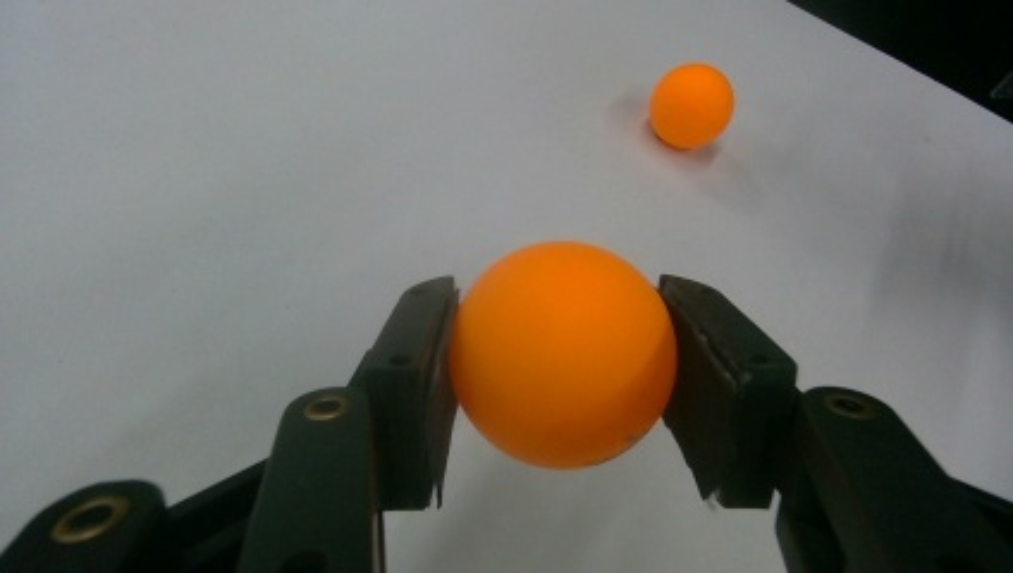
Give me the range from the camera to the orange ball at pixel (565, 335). 6.9 centimeters
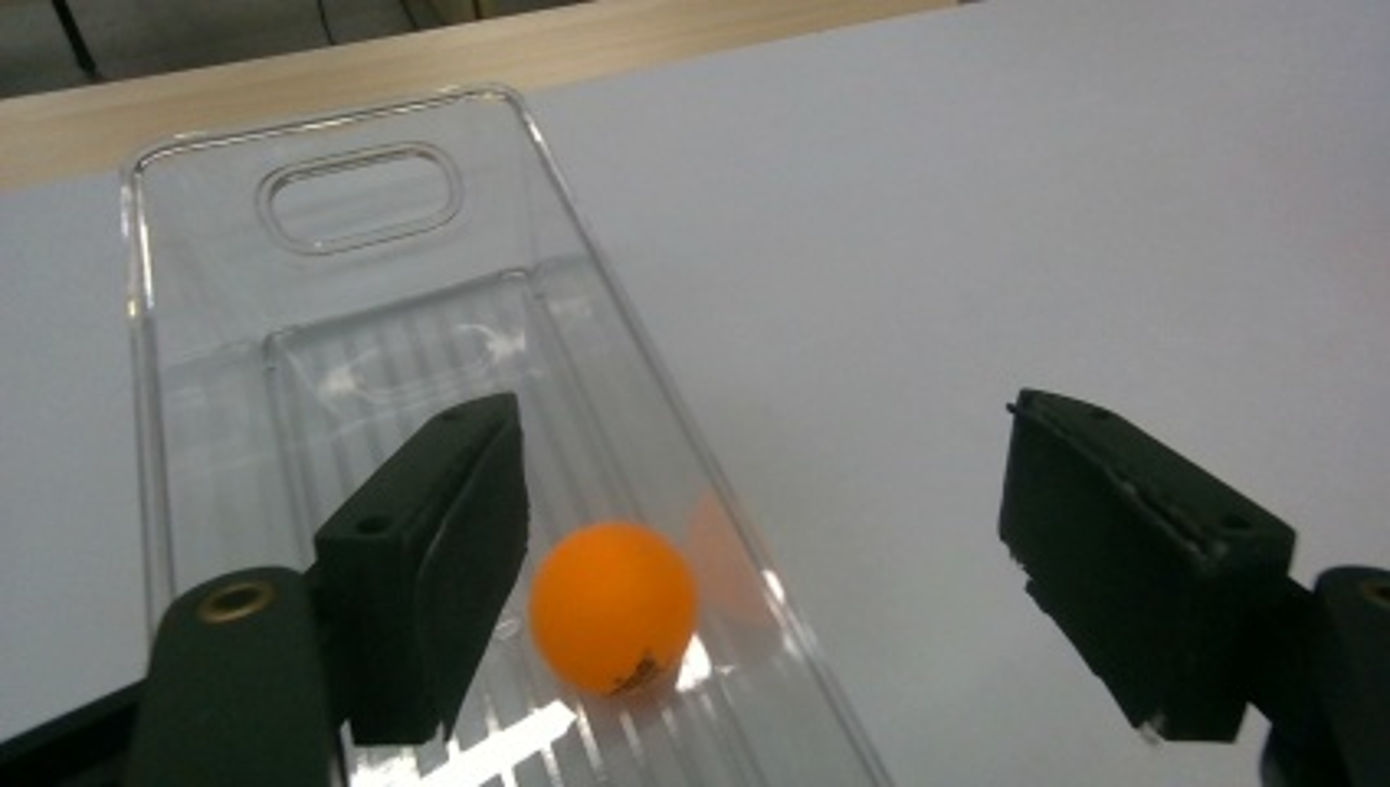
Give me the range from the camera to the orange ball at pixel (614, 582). 16.3 centimeters
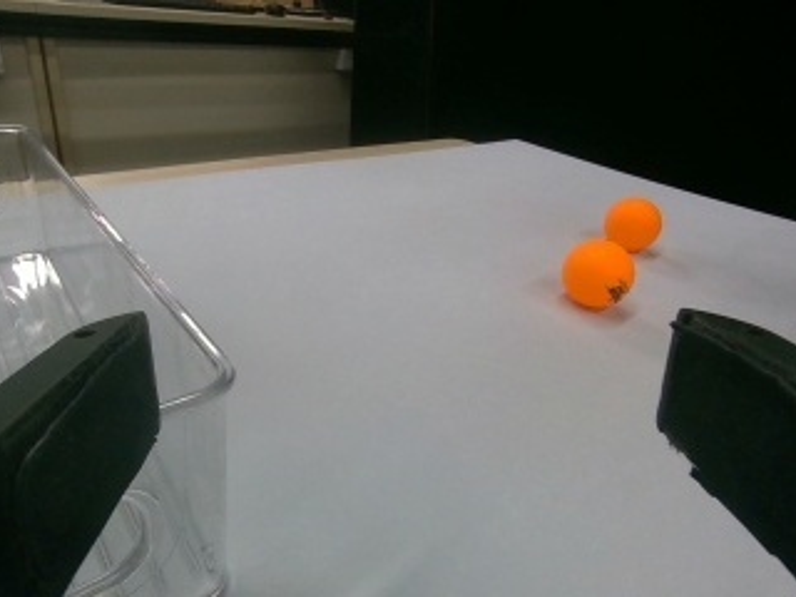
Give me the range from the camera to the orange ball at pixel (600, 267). 30.3 centimeters
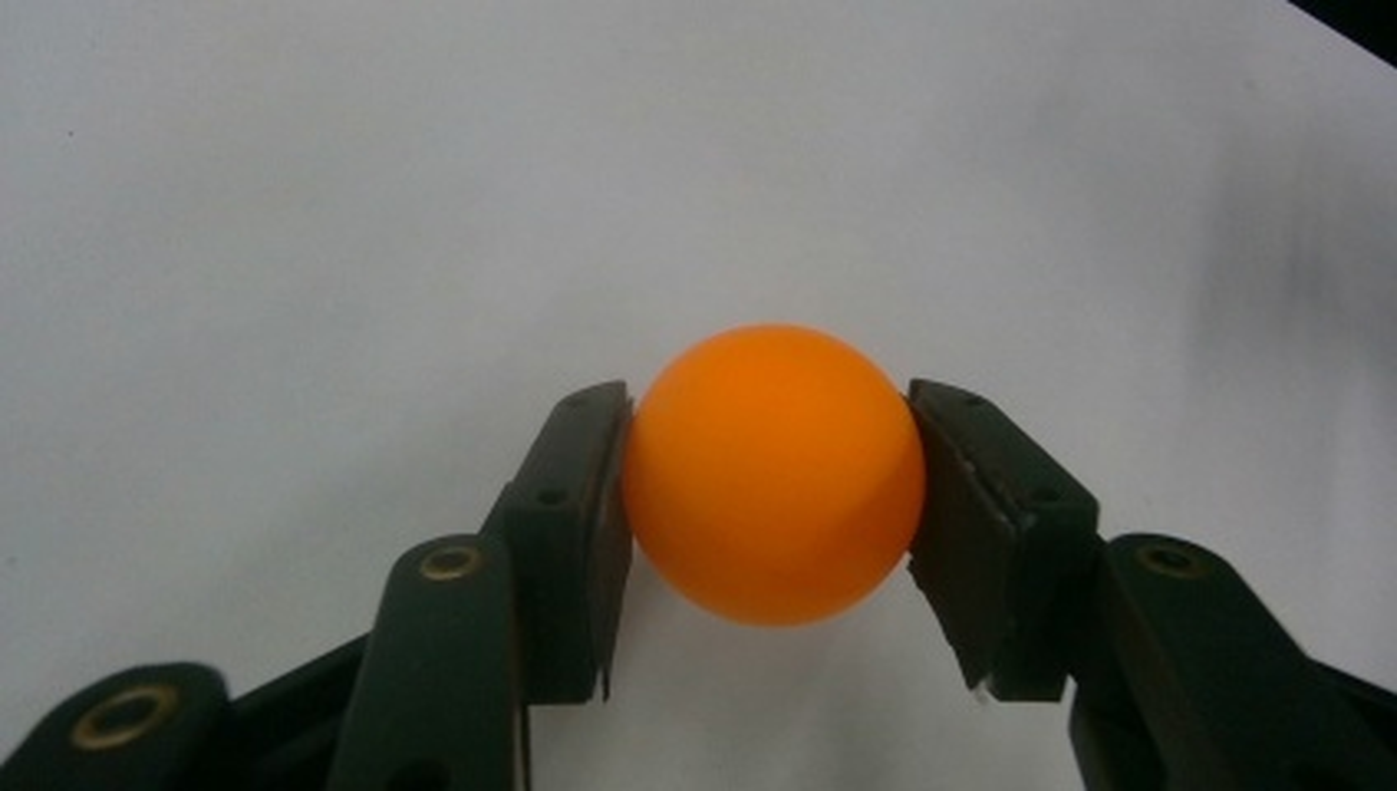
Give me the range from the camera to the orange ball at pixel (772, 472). 7.1 centimeters
